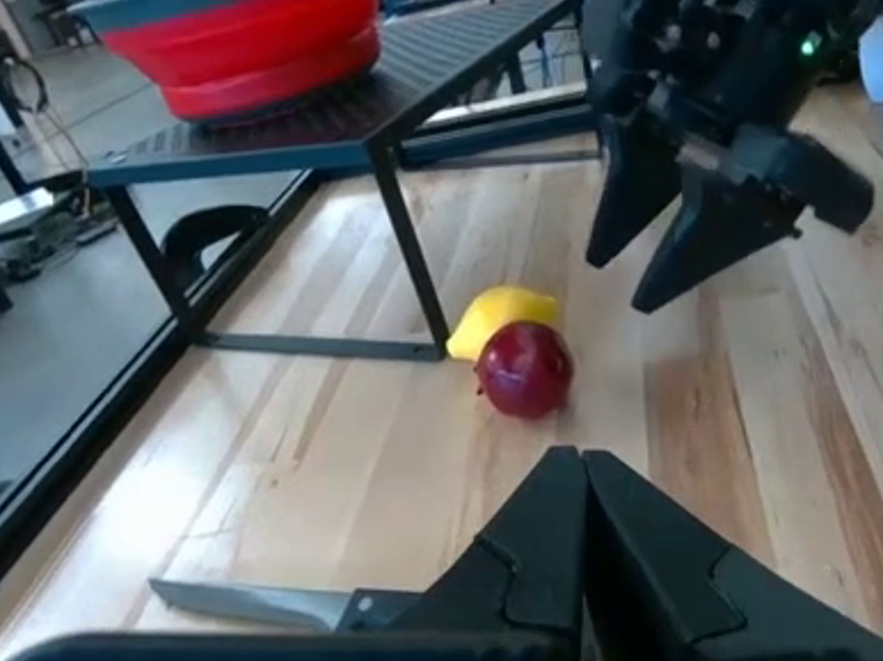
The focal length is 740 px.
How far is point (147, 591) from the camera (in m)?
0.335
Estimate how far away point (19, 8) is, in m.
3.834
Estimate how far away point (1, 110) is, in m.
3.934
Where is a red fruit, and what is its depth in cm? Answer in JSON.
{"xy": [522, 369], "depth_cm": 35.7}
